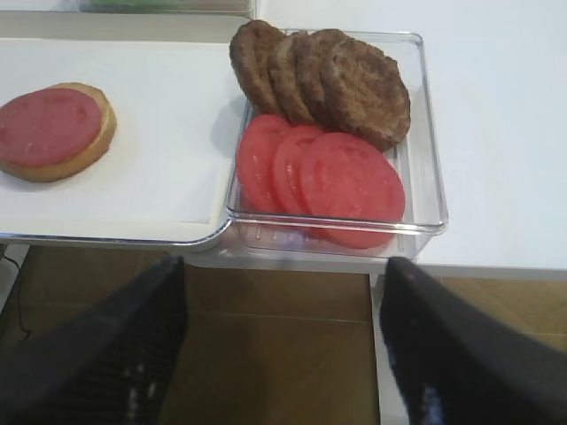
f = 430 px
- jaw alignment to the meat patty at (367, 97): 6 cm to the right, then 2 cm up
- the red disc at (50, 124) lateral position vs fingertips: 18 cm to the left
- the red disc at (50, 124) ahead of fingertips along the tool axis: 23 cm
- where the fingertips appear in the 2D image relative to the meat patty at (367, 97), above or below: below
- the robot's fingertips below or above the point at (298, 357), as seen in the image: above
